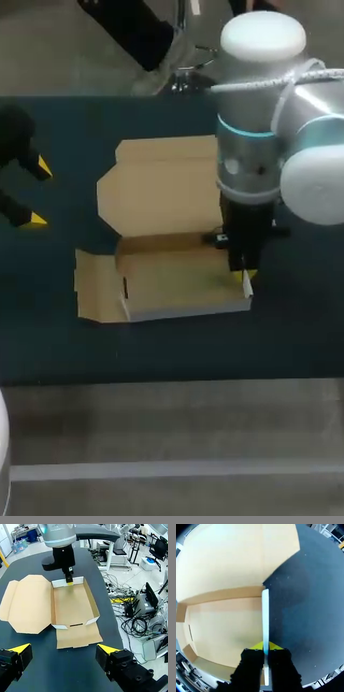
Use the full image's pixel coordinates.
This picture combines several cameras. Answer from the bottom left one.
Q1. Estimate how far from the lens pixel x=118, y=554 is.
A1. 1.52 m

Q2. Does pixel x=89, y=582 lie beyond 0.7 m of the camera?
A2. No

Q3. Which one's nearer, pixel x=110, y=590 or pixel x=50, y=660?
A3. Pixel x=50, y=660

